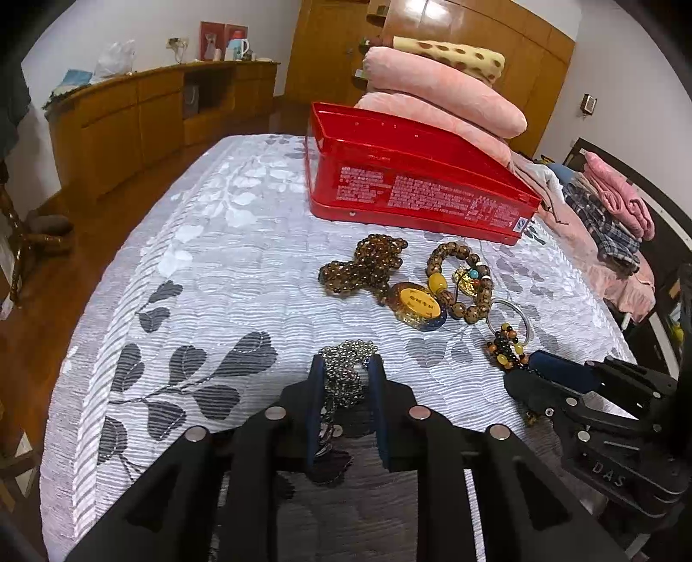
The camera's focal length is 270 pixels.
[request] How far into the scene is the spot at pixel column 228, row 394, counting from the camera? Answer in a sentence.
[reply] The z-distance from the camera to the spot at pixel column 228, row 394 is 104 mm.
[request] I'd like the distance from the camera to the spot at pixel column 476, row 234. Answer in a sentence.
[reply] Along the camera's viewing axis, the spot at pixel column 476, row 234 is 244 mm out.
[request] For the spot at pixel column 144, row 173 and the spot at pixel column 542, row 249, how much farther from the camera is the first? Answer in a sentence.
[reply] With the spot at pixel column 542, row 249 set to zero depth, the spot at pixel column 144, row 173 sits at 796 mm.
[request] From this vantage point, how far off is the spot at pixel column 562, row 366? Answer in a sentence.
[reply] Looking through the camera, the spot at pixel column 562, row 366 is about 127 mm away.
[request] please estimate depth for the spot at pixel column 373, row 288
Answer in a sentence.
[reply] The scene depth at the spot at pixel column 373, row 288 is 162 mm.
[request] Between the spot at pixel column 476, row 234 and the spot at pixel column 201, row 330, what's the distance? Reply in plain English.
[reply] Straight-line distance, the spot at pixel column 476, row 234 to the spot at pixel column 201, row 330: 254 mm.
